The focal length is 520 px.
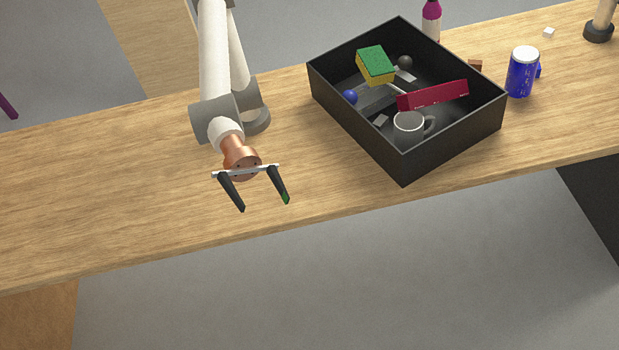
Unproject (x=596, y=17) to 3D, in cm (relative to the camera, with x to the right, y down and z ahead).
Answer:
(75.7, -41.5, 136.5)

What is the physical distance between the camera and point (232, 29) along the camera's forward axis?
1.211 m

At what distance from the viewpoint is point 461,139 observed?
1192 millimetres

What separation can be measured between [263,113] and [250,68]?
57.62 inches

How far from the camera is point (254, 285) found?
1.953 m

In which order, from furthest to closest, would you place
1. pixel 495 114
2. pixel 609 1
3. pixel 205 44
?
pixel 609 1
pixel 495 114
pixel 205 44

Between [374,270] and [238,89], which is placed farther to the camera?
[374,270]

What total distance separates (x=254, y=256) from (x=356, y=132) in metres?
0.937

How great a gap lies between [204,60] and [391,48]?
0.620 metres

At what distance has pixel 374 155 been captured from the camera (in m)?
1.237

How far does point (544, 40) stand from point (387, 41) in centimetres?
43.7

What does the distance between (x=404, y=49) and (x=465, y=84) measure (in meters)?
0.283

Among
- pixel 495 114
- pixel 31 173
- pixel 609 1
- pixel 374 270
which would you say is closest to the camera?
pixel 495 114

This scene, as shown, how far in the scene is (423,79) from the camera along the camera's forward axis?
140.3 centimetres

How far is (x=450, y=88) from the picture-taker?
1220 millimetres

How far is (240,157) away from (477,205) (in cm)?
137.4

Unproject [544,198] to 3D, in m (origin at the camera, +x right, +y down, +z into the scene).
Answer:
(0.915, 0.092, 2.008)

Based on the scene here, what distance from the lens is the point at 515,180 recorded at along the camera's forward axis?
81.87 inches

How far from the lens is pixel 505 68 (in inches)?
54.62

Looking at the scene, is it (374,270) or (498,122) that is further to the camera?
(374,270)

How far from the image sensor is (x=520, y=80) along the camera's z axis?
4.144 feet

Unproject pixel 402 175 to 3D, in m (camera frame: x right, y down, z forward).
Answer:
(0.208, 0.001, 1.153)
